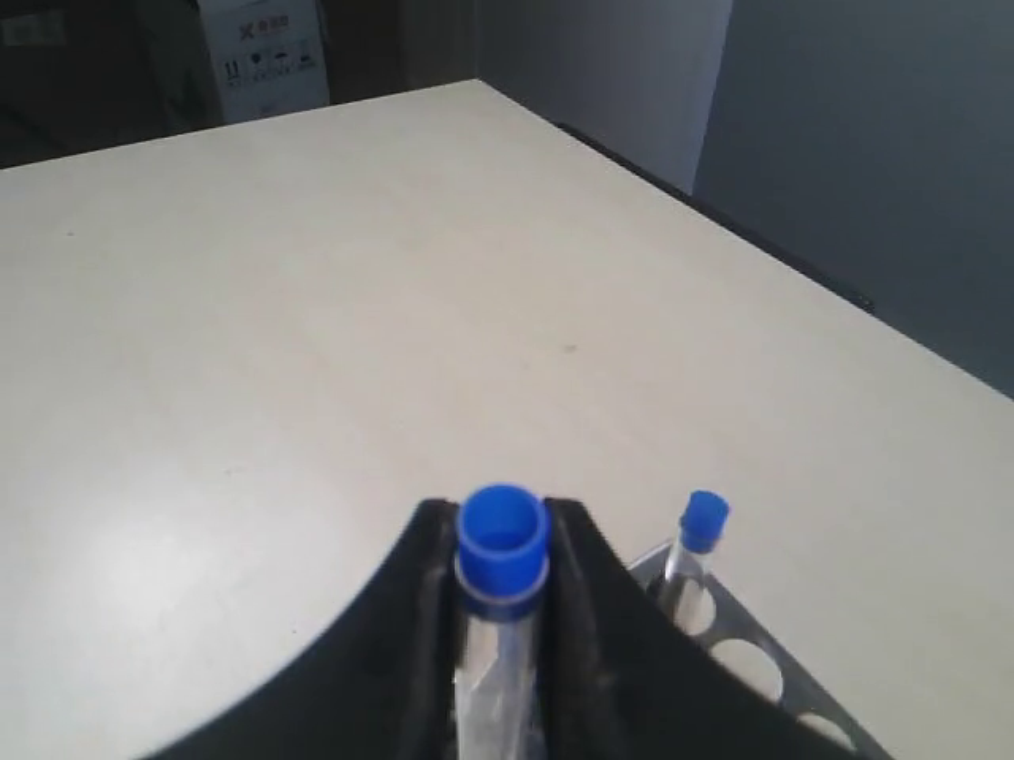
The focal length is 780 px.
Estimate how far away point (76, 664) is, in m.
0.31
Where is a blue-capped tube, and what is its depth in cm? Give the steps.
Position in the image: (501, 561)
Edges: (464, 621), (538, 624)
Span in pixels = √((538 - 464)² + (624 - 621)²) = 74 px
Real span ≈ 1.0 cm
Depth = focal length × real span / span in pixels = 780 × 1.0 / 74 = 10.5 cm
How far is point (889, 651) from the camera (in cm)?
32.7
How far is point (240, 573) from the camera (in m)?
0.34
